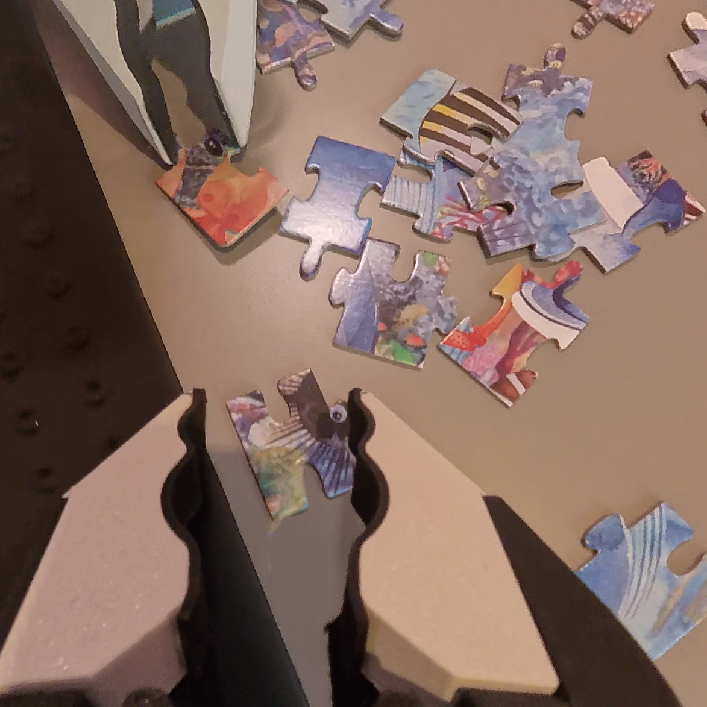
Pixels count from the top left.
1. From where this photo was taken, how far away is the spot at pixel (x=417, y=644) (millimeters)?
That's 62 millimeters.
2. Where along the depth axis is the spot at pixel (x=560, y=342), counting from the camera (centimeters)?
Somewhere near 19.6 centimeters.
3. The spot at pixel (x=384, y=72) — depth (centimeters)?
Looks like 23.9 centimeters.
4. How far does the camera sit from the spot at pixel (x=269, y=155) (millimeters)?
The camera is 217 millimeters from the spot at pixel (x=269, y=155).
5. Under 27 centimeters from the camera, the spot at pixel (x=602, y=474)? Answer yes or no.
Yes.
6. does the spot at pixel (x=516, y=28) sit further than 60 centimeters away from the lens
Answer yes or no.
No.
